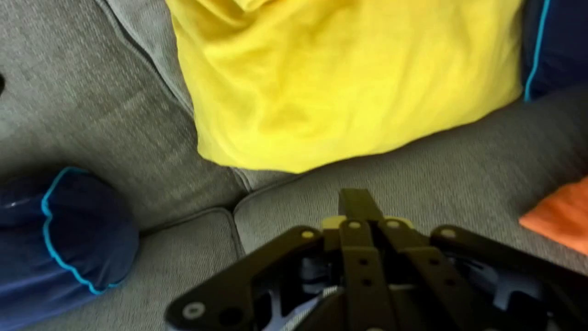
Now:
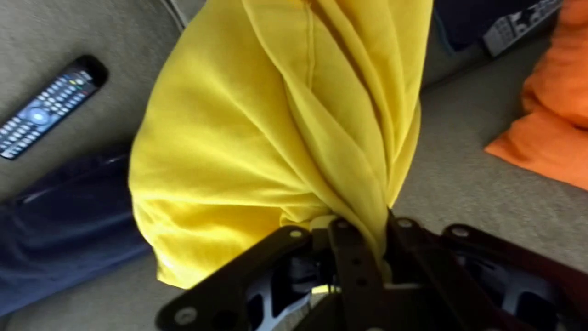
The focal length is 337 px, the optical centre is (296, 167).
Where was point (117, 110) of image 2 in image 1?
[22, 128]
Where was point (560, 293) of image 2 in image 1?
on the gripper
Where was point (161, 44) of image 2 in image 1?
[78, 43]
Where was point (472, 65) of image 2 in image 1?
hidden
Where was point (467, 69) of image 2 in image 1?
hidden
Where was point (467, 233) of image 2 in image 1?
on the gripper
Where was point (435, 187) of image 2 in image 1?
hidden
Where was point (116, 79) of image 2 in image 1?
[14, 88]
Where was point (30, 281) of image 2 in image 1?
out of view
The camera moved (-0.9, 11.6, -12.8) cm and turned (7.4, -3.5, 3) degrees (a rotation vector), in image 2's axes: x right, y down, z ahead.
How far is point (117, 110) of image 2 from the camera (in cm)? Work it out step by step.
In image 1: (22, 128)
Lens distortion: small
Corrected for the turn = (22, 128) rotated by (-7.4, 3.5, -3) degrees = (55, 186)
Shift in y = 186 - 110 = 76 px
Pixels from centre = 186 - 167 = 19 px
Depth = (focal length · move down - pixels from centre · move ahead) / shift = (337 · 11.6 - 19 · (-12.8)) / 76 = (3909.2 - (-243.2)) / 76 = 4152.4 / 76 = 54.6 cm
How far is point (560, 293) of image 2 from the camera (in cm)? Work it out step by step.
In image 1: it moves with the camera, so can't triangulate
Estimated depth ≈ 9.3 cm
